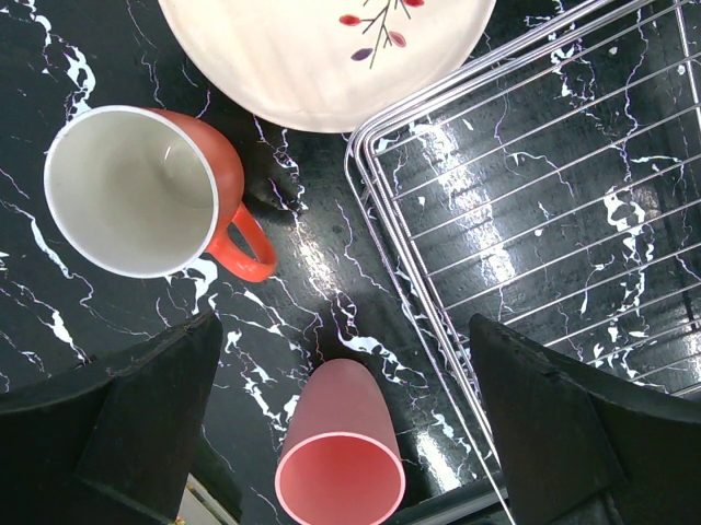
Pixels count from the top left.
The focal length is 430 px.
If you stood behind the camera looking the way it points, which hand would be on the side of the orange mug at (145, 183): left or right?
A) left B) right
-> A
To centre the orange mug at (145, 183) in a zoomed-in view, which direction should the view window pan, right or left?
A) right B) left
-> B
